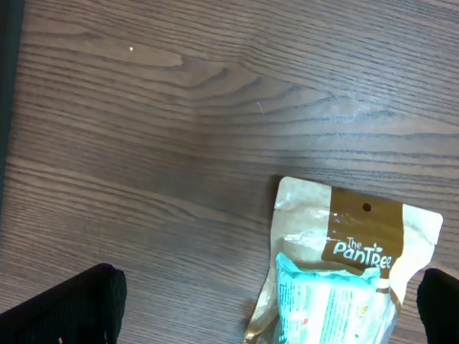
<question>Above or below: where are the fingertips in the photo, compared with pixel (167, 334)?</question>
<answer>Above.</answer>
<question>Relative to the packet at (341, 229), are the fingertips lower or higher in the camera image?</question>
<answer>Lower.</answer>
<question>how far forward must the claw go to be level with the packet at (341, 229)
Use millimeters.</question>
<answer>129</answer>
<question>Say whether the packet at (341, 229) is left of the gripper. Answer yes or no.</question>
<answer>No.</answer>
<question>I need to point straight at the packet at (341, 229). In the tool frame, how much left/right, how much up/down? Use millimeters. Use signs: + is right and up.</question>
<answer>[59, -76]</answer>
